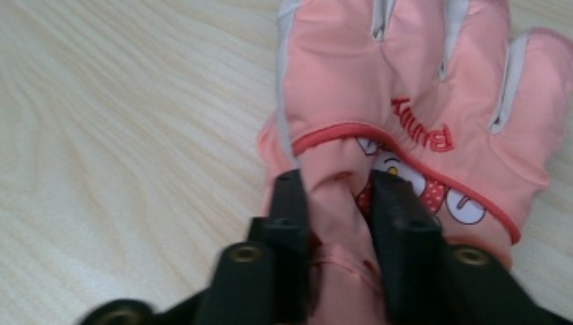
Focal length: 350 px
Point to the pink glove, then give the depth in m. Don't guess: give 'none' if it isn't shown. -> (x=414, y=101), 0.105 m
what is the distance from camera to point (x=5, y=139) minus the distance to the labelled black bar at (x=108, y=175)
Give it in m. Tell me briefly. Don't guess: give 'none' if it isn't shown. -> none
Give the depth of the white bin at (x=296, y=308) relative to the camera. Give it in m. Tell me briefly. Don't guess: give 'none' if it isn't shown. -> none
